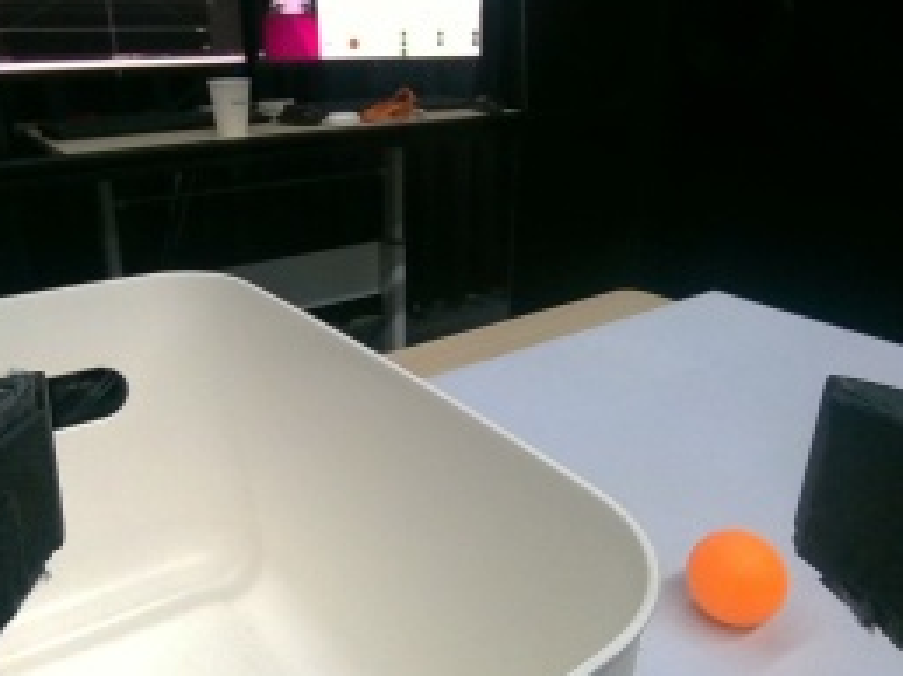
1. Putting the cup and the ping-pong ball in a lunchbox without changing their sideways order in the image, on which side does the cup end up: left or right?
left
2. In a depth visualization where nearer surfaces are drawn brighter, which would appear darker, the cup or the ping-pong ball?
the cup
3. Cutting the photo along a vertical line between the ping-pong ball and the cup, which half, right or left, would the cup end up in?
left
